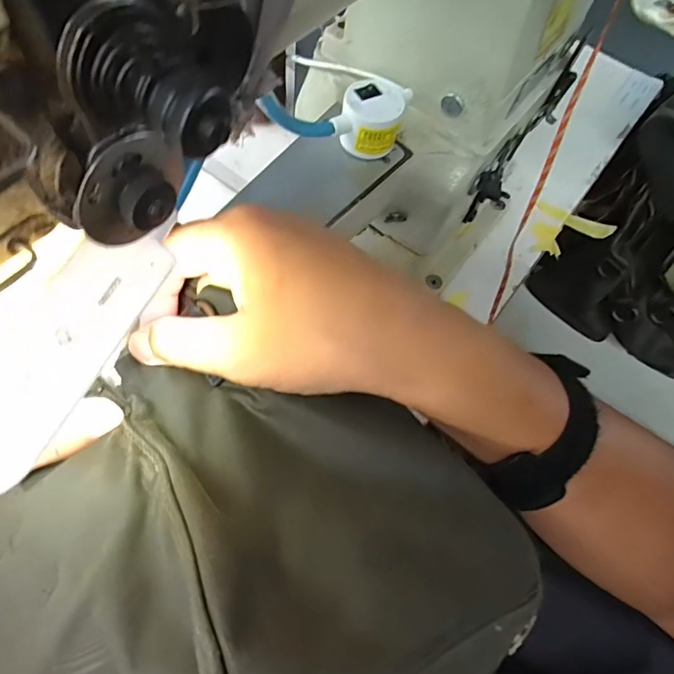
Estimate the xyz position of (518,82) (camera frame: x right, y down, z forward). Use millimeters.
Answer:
(110, -156, 288)

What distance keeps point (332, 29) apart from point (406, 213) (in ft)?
0.441

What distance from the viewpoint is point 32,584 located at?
0.565 ft

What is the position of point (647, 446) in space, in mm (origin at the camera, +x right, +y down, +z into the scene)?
(165, 58, 262)

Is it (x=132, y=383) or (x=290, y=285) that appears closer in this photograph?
(x=290, y=285)

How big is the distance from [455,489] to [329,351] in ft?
0.230

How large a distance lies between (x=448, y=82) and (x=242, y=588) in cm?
28.8

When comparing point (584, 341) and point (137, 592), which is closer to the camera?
point (137, 592)

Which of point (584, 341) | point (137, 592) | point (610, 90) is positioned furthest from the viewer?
point (584, 341)

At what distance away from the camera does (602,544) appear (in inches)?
9.79

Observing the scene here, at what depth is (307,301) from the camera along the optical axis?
175 millimetres

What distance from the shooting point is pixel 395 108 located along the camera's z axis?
0.276 meters

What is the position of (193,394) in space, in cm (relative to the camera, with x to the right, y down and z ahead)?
(-6.5, 2.5, 21.5)

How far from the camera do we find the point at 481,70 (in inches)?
10.66

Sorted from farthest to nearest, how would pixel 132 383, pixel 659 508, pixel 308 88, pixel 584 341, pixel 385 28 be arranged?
pixel 584 341, pixel 308 88, pixel 385 28, pixel 659 508, pixel 132 383

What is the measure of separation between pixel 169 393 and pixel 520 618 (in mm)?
160

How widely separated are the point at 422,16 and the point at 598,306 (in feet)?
1.501

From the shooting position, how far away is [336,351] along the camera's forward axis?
176 mm

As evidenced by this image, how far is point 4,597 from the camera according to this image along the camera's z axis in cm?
17.5

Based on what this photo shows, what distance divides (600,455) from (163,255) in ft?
0.762

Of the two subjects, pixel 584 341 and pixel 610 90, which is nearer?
pixel 610 90

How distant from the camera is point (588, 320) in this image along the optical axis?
0.636 metres

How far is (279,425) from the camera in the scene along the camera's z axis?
202 millimetres
